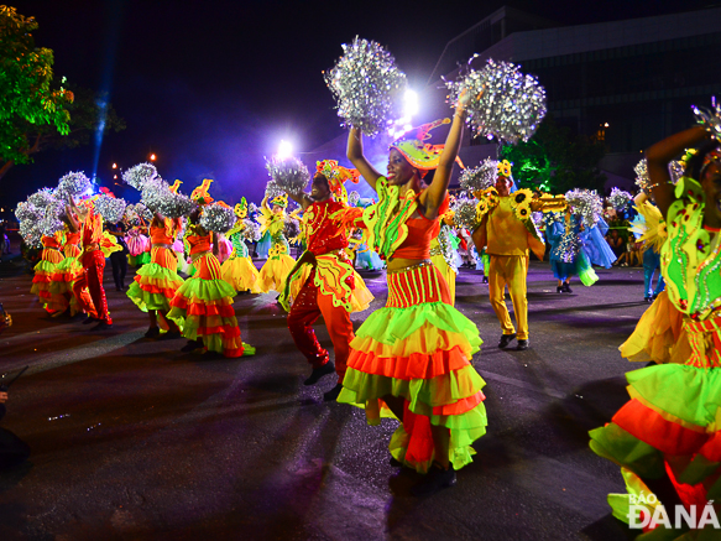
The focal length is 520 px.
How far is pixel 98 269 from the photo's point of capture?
9011 millimetres

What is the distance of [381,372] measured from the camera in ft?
10.3

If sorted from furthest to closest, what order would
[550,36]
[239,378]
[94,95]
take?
[550,36] → [94,95] → [239,378]

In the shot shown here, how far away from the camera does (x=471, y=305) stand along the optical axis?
11.4 meters

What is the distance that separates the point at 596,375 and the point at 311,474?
3655 millimetres

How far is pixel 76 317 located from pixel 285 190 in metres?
7.10

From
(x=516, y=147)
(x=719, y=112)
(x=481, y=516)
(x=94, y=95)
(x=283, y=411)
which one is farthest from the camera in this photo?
(x=516, y=147)

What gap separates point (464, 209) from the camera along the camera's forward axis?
7813 millimetres

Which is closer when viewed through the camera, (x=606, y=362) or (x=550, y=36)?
(x=606, y=362)

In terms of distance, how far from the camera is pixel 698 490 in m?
2.37

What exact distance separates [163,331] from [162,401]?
3.61 metres

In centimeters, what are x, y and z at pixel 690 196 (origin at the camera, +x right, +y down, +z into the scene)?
(157, -35, 246)

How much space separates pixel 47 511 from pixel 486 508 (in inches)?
102

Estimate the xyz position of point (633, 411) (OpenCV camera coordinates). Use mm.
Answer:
(1224, 631, 2328)

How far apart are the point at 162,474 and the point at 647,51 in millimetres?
47305

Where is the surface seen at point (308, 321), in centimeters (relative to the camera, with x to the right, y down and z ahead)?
(-52, 51, 530)

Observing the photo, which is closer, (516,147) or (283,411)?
(283,411)

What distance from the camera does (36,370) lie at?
21.2 feet

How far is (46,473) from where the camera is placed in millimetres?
3647

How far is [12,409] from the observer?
500 centimetres

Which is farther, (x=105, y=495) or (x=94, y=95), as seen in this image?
(x=94, y=95)

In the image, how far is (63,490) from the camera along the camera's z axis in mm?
3396

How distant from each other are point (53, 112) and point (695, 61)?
144 feet
